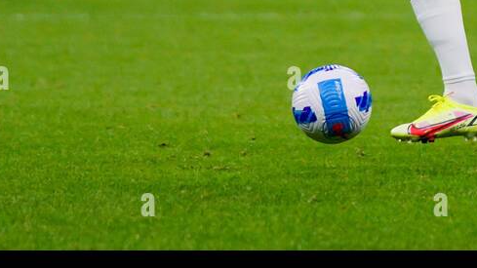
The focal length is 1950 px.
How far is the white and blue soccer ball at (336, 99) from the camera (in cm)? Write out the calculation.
Opposite edges: (291, 103), (372, 103)
Physical size: about 29.9 cm
Apparent size = 372 - 291 = 81 px
Distance = focal length * physical size / apparent size = 1950 * 29.9 / 81 = 719.8 cm
